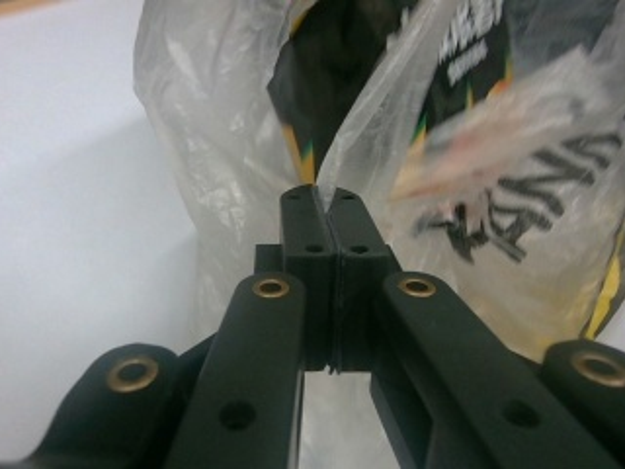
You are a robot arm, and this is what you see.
**Question:** What's the distance to the spot at (456, 67) from the camera position?
[1] 14.9 cm [2] 1.8 cm [3] 3.6 cm [4] 7.4 cm
**Answer:** [1]

**Question:** What's the distance to the spot at (166, 319) from the camera position?
[1] 12.5 cm [2] 19.0 cm
**Answer:** [2]

**Question:** What's the distance to the spot at (381, 169) from the camera position?
[1] 9.0 cm [2] 14.2 cm
**Answer:** [2]

**Question:** What's the distance to the spot at (383, 122) from the camera position?
[1] 13.3 cm [2] 19.0 cm [3] 6.4 cm [4] 9.3 cm
**Answer:** [1]

**Question:** What's the distance to the spot at (45, 215) from the camera position?
[1] 10.2 cm [2] 20.9 cm
**Answer:** [2]

**Question:** What's the distance to the spot at (106, 165) from the camera position?
[1] 16.3 cm [2] 24.1 cm
**Answer:** [2]

